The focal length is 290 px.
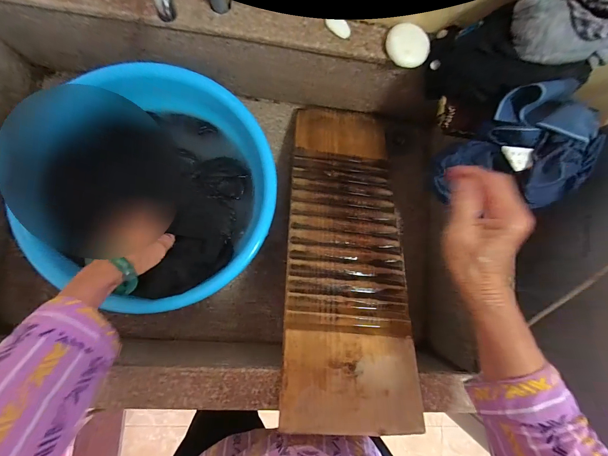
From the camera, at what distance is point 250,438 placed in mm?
427

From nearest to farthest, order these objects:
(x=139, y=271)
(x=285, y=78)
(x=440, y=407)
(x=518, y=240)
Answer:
(x=518, y=240)
(x=139, y=271)
(x=440, y=407)
(x=285, y=78)

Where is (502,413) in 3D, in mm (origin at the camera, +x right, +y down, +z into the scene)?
(179, 167, 262)

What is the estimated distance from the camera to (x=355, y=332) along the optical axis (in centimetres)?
38.3

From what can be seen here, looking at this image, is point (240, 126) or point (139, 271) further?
point (240, 126)

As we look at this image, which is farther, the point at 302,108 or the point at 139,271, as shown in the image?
the point at 302,108

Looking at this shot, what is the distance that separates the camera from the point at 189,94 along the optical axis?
44.6cm

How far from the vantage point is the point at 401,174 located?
0.593 meters

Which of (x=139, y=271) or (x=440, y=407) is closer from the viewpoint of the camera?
(x=139, y=271)

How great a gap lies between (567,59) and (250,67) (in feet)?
1.342

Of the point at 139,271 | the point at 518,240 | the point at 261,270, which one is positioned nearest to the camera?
the point at 518,240

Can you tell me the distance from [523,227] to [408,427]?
0.258m

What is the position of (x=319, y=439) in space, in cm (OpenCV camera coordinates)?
(2.0, 27.2, 37.4)

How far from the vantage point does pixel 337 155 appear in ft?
1.695

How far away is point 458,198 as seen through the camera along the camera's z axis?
0.272 m

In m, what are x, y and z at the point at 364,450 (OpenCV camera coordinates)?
(0.084, 0.309, 0.404)

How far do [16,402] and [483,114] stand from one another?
54.9cm

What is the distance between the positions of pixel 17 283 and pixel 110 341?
0.369 metres

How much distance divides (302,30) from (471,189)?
314 millimetres

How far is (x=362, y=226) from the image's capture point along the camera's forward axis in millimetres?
461

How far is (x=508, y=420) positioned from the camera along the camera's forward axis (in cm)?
26.1

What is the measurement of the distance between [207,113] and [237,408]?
0.425 metres

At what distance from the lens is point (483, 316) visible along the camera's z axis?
0.273 meters
